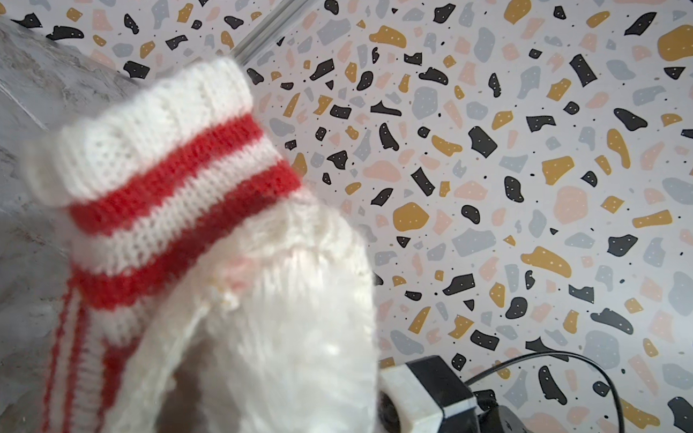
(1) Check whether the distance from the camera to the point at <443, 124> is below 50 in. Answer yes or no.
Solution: yes
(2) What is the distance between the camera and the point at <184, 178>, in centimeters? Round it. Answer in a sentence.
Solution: Relative to the camera, the point at <184, 178> sits at a depth of 7 cm.
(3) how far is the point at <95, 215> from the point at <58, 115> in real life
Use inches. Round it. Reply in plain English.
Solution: Straight-line distance, the point at <58, 115> to the point at <95, 215>: 20 in.
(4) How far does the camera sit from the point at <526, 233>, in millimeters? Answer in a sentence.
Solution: The point at <526, 233> sits 732 mm from the camera.
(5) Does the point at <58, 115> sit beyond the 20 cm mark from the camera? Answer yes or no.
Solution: yes
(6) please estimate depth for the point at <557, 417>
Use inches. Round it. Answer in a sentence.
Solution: Relative to the camera, the point at <557, 417> sits at a depth of 28 in.
